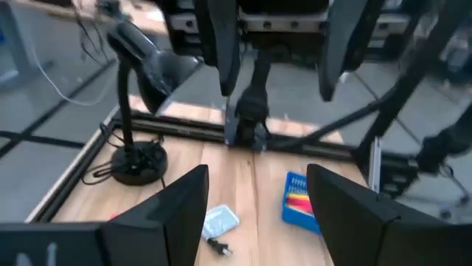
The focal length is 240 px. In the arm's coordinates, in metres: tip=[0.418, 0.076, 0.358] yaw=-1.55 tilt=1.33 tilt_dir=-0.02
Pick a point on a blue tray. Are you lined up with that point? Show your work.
Blue tray: pixel (293, 217)
Going straight down, the gripper lands: below the picture
Gap right in the picture ~ 0.163 m
Gap up in the picture ~ 0.246 m
Picture right, in the arm's axes = (cos(yaw), sin(yaw)) = (cos(-1.55), sin(-1.55)) = (0.021, -1.000)
Picture up, in the arm's axes = (-sin(yaw), cos(yaw)) = (1.000, 0.021)
Move = gap right * picture right + gap up * picture up = 0.163 * (0.021, -1.000) + 0.246 * (1.000, 0.021) = (0.249, -0.158) m
New position = tip + move = (0.418, 0.076) + (0.249, -0.158) = (0.667, -0.082) m
Distance to move = sqrt(0.249**2 + (-0.158)**2) = 0.295 m
Lined up (within 0.02 m)? 0.295 >= 0.02, so no
